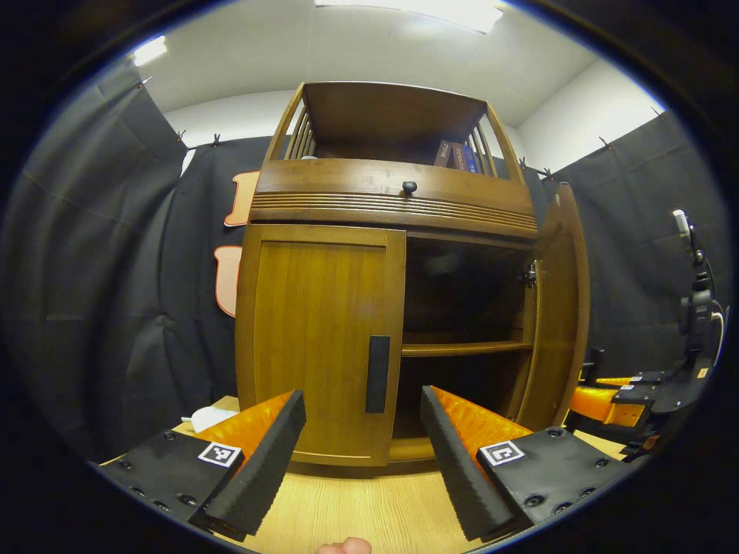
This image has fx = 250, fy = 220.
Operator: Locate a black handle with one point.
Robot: (377, 374)
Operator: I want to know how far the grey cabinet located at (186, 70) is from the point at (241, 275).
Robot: Not in the image.
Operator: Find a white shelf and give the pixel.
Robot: Can't see any white shelf.
